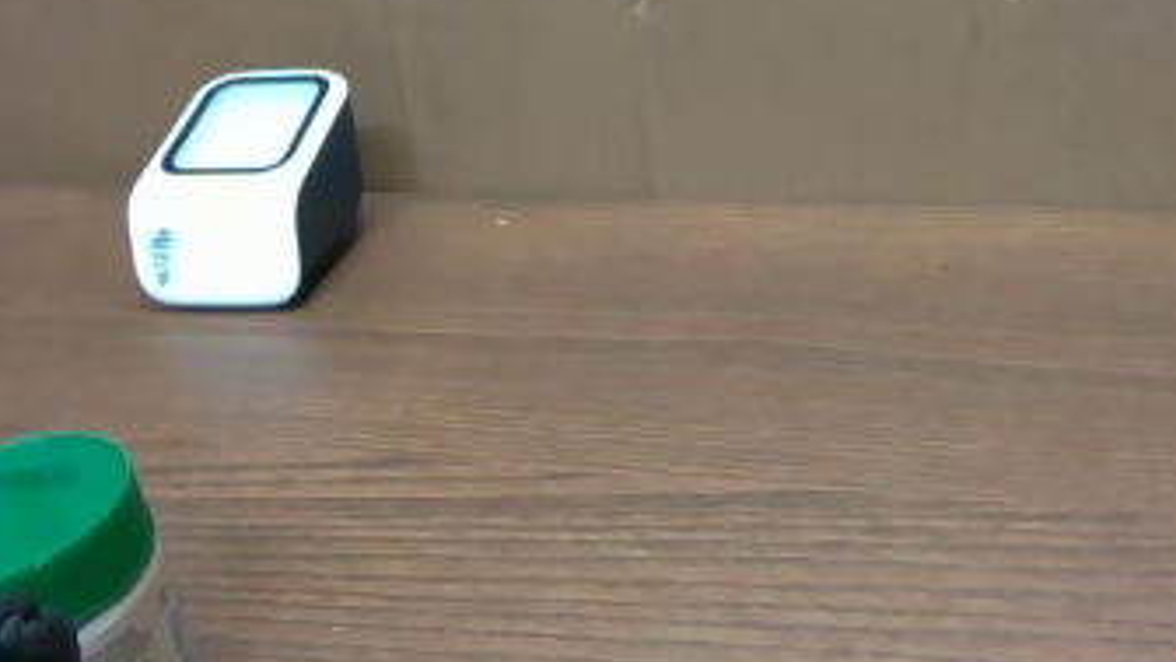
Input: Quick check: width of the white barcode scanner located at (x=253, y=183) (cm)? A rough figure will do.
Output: 11 centimeters.
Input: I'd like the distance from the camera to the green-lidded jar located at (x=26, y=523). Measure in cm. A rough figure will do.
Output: 29 centimeters.
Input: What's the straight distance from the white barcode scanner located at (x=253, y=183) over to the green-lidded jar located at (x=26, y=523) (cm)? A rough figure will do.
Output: 29 centimeters.
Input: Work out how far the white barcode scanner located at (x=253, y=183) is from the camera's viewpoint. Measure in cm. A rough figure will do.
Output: 55 centimeters.
